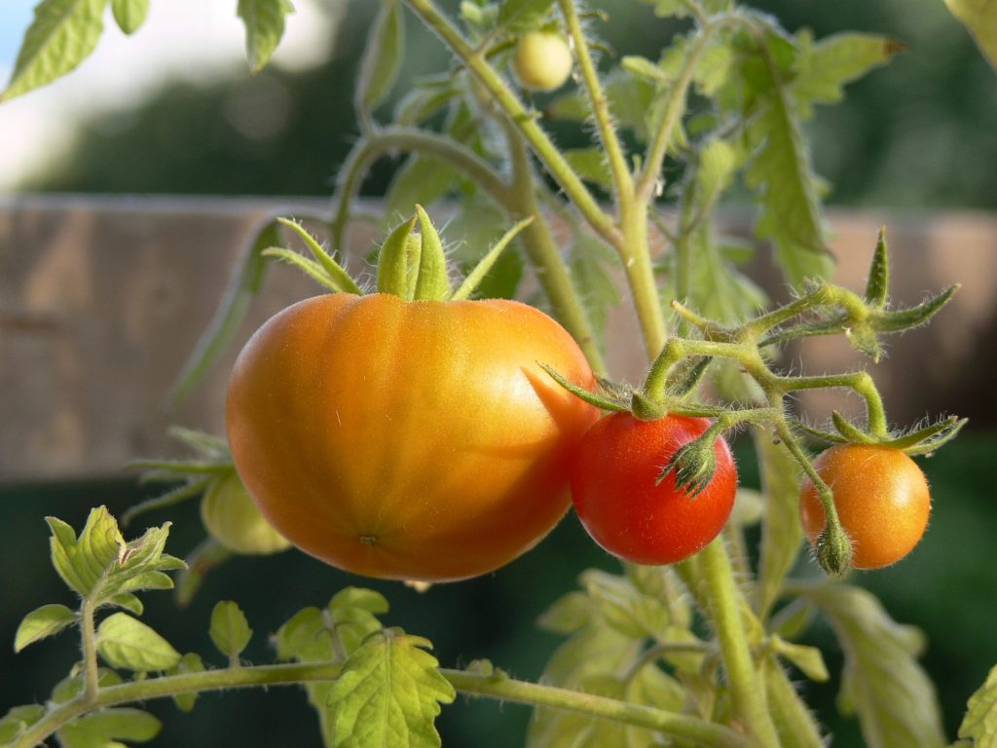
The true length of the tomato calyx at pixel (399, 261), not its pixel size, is 40 millimeters.
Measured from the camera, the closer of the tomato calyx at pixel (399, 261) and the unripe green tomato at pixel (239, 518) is the tomato calyx.
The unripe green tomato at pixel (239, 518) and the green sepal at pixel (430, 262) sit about 81 millimeters from each other.
